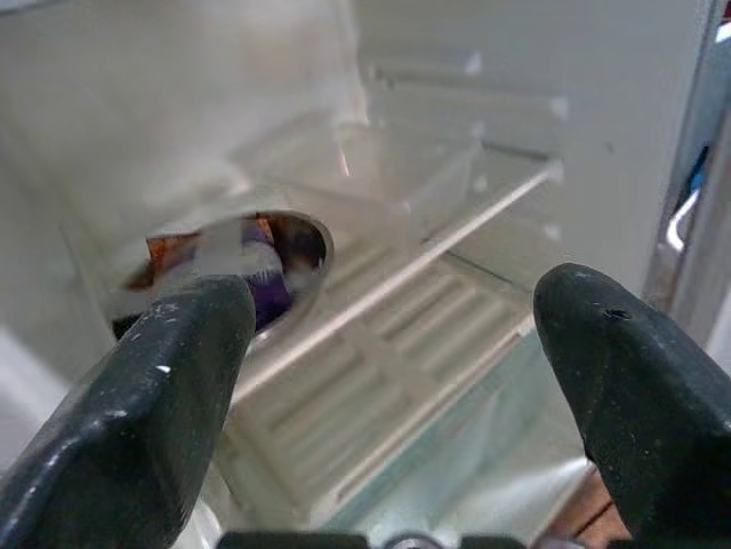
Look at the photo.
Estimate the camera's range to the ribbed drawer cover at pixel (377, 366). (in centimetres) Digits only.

46.0

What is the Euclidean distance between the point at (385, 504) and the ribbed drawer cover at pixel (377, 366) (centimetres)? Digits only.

12.8

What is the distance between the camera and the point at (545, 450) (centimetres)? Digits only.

60.9

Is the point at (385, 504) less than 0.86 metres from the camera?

Yes

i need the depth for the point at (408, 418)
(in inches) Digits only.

16.3

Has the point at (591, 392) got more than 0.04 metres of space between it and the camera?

Yes

